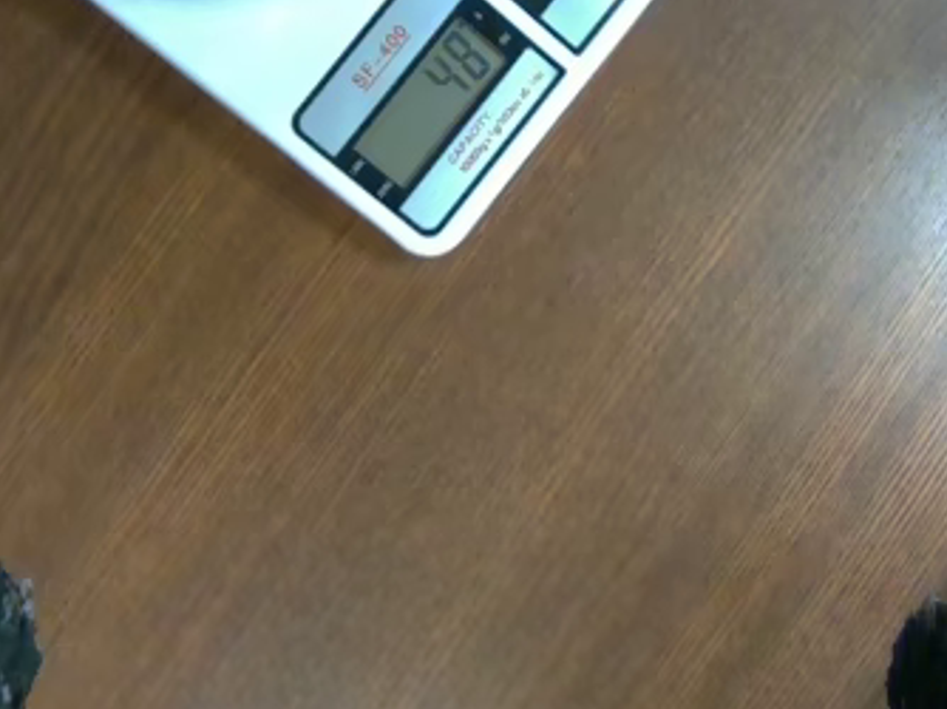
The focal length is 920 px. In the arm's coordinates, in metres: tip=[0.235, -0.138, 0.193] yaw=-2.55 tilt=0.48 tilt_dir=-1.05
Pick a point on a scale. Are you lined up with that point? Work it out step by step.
Scale: pixel (398, 4)
Where the gripper would land: (451, 438)
Error right in the image ≈ -0.018 m
Error up in the image ≈ 0.133 m
Image right, in the arm's axes = (cos(yaw), sin(yaw)) = (cos(-2.55), sin(-2.55)) = (-0.830, -0.558)
Image up, in the arm's axes = (-sin(yaw), cos(yaw)) = (0.558, -0.830)
Move = error right * image right + error up * image up = -0.018 * (-0.830, -0.558) + 0.133 * (0.558, -0.830) = (0.089, -0.100) m
New position = tip + move = (0.235, -0.138) + (0.089, -0.100) = (0.324, -0.238) m
Length of the move = sqrt(0.089^2 + (-0.100)^2) = 0.134 m
Lined up (within 0.02 m)? 0.134 >= 0.02, so no
